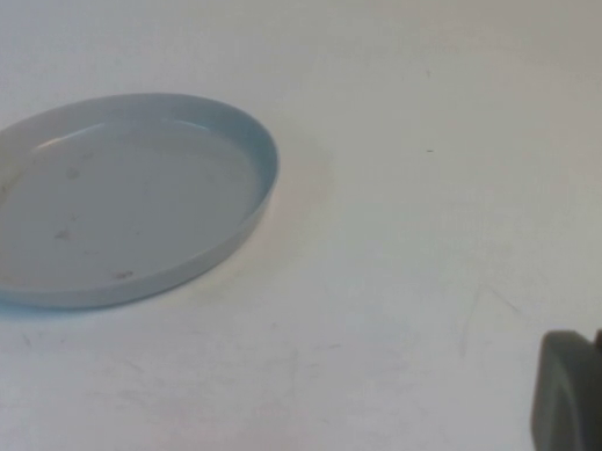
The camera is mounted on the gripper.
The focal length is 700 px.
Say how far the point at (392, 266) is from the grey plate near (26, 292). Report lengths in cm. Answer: They're about 17.1 centimetres apart.
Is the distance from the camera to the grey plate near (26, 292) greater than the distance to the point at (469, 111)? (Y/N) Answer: N.
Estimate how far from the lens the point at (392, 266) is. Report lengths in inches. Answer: It's 13.6 inches away.
